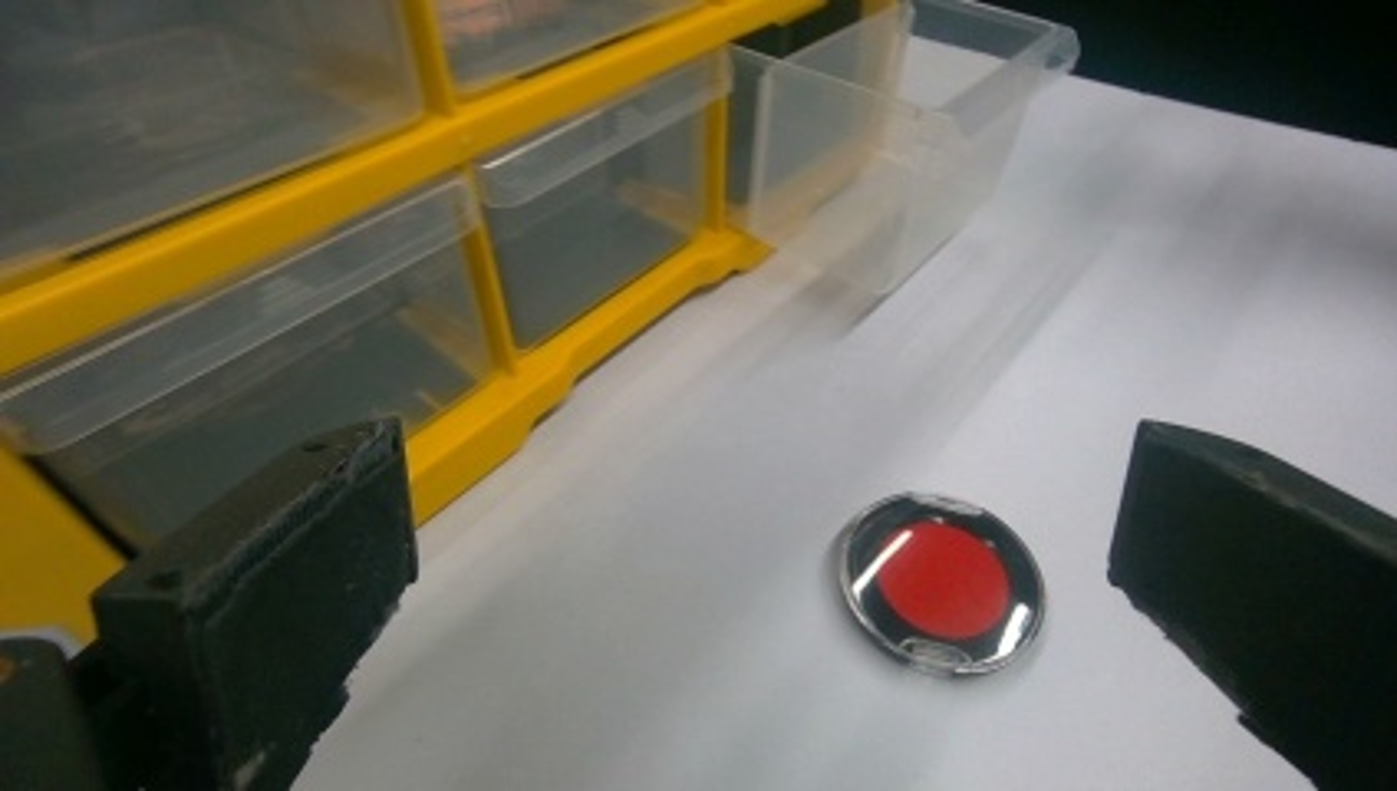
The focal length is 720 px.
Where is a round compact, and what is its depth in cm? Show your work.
Position in the image: (937, 568)
Edge pixels: (841, 585), (1042, 585)
Apparent size = 1042 - 841 = 201 px
Real size ≈ 6.4 cm
Distance from the camera = focal length × real size / apparent size = 720 × 6.4 / 201 = 22.9 cm
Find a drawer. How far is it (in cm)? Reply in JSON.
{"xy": [331, 341], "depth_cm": 20.3}
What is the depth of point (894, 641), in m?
0.210
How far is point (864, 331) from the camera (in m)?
0.320
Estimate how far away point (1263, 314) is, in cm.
32.9
